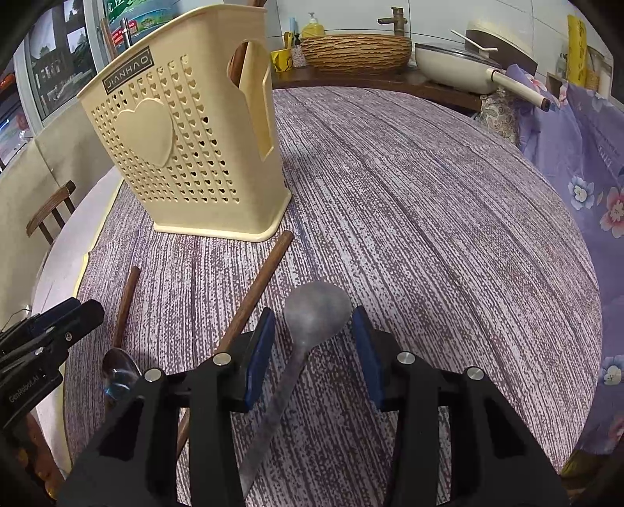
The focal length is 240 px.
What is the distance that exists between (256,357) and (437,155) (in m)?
0.267

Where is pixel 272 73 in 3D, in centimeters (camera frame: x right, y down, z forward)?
(-16.5, -73.4, 77.8)

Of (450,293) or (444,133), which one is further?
(444,133)

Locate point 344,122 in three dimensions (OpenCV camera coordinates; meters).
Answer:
(0.045, -0.184, 0.304)

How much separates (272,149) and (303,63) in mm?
954

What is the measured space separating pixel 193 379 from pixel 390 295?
0.111 m

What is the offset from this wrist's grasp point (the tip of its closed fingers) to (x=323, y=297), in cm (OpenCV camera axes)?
(0.5, -1.2, -0.2)

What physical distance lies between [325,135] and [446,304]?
0.244 metres

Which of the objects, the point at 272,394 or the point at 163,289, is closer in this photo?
the point at 272,394

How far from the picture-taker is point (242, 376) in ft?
0.234

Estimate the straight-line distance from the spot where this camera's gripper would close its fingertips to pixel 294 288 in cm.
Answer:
2.4

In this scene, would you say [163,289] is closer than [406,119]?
Yes

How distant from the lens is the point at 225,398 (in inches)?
2.46

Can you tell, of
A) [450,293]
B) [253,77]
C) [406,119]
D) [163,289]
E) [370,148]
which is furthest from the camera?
[406,119]

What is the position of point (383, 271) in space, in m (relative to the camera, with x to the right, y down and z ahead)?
(0.044, 0.012, 0.145)

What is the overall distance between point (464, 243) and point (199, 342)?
0.191 m

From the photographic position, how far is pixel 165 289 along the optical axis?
15.3 cm

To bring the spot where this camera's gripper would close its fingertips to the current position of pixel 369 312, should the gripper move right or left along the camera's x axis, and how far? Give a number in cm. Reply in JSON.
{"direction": "right", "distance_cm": 3.1}

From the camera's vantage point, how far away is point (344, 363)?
0.369 feet

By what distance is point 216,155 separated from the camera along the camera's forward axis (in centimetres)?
11.9

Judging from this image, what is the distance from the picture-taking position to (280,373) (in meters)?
0.112

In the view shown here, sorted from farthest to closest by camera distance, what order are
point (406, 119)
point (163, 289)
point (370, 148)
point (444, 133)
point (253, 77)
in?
point (406, 119)
point (444, 133)
point (370, 148)
point (163, 289)
point (253, 77)

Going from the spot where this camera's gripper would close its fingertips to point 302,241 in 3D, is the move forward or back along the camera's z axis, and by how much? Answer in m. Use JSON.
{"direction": "forward", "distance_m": 0.039}

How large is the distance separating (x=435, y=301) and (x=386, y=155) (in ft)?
0.564

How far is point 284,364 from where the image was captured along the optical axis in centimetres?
11.5

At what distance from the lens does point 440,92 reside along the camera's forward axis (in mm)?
476

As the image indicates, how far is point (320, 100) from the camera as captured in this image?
1.278ft
